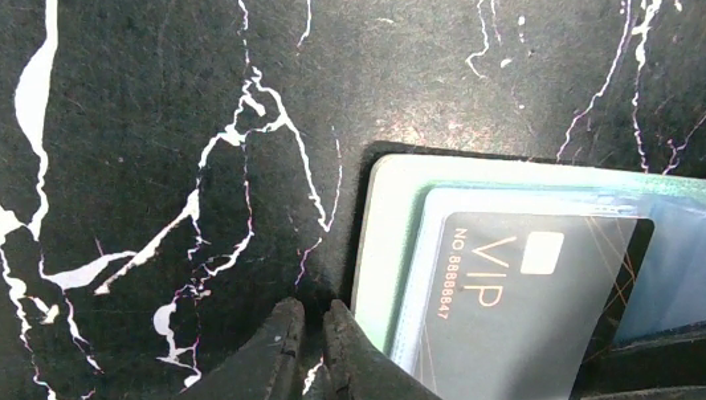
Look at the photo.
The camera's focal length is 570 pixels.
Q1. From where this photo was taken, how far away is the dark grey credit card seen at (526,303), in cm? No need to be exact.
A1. 15 cm.

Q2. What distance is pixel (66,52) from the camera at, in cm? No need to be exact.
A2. 11 cm.

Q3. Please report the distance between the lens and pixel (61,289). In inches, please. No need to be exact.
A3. 5 in.

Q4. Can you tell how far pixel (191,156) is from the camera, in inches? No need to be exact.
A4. 5 in.

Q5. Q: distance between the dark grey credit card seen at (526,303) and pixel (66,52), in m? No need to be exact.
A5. 0.12 m.

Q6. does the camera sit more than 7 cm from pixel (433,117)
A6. Yes.

